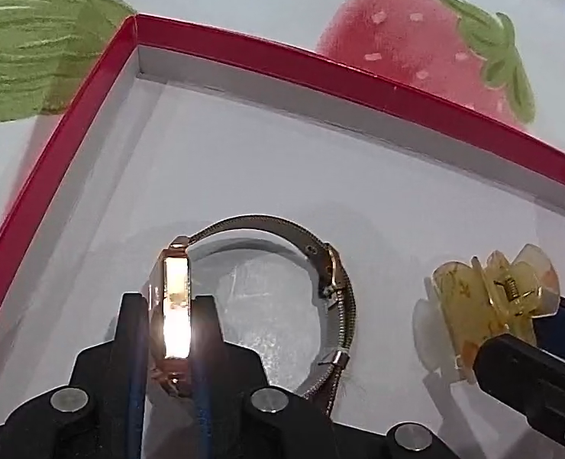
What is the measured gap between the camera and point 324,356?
133 mm

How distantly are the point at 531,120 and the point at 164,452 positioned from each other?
0.668ft

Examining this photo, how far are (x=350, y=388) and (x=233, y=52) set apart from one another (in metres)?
0.117

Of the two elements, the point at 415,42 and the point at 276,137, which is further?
the point at 415,42

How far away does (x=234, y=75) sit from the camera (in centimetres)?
16.1

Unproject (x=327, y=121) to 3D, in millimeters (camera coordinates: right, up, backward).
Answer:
(18, 39, -171)

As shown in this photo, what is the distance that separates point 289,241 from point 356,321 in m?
0.033

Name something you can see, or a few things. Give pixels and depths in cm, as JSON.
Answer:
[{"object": "gold watch", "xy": [250, 299], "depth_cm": 13.8}, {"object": "red box", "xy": [379, 85], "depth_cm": 15.9}]

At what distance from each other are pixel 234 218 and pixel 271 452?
80mm

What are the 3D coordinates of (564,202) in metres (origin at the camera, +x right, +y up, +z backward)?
(0.129, 0.009, -0.185)

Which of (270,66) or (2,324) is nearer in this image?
(2,324)

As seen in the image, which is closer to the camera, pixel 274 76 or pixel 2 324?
pixel 2 324

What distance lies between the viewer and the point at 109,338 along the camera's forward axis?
119 millimetres

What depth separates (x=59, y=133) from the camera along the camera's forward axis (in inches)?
4.76

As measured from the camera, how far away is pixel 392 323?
14.6 cm

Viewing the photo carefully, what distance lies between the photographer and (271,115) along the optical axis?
6.55 inches

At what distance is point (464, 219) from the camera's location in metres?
0.171

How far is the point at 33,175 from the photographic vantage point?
0.113 m
